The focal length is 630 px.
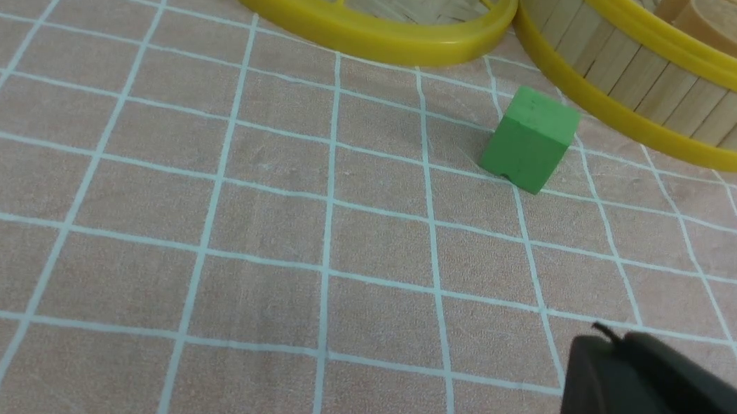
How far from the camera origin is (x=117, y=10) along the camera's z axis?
323mm

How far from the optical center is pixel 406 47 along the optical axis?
360mm

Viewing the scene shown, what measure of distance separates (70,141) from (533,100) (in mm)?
214

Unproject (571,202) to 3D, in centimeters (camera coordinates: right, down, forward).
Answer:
(10.5, -0.2, 32.9)

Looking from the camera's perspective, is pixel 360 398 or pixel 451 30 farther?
pixel 451 30

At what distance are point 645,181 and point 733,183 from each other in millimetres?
71

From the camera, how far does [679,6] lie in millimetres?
425

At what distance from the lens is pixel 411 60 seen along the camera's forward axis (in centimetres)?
36.7

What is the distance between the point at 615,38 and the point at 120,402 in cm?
31.9

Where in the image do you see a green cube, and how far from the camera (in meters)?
(529,139), 0.308 meters

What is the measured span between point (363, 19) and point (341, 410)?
0.731 ft

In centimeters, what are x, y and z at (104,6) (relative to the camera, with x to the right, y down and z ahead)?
(-13.2, -10.1, 32.1)

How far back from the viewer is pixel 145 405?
0.636 ft

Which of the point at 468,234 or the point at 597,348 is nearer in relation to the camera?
the point at 597,348

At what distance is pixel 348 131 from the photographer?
314 mm

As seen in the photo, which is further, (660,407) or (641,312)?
(641,312)

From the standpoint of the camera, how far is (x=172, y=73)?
11.95 inches

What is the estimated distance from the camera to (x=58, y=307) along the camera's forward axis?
20.8 cm
